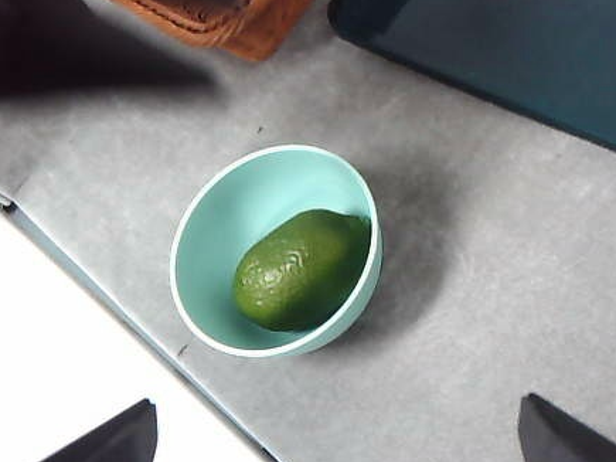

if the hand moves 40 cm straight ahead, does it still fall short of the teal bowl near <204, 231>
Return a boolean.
False
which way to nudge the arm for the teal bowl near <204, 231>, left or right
left
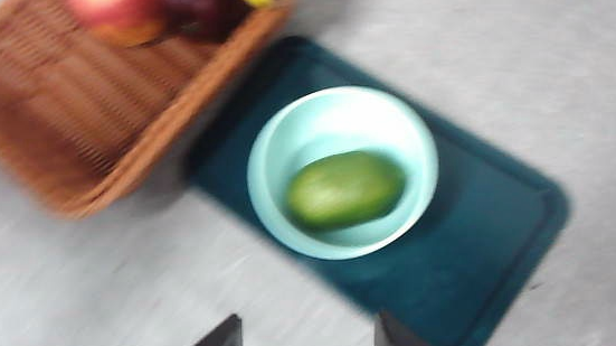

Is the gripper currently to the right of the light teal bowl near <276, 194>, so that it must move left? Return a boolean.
True
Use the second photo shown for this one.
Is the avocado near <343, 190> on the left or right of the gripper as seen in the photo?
right
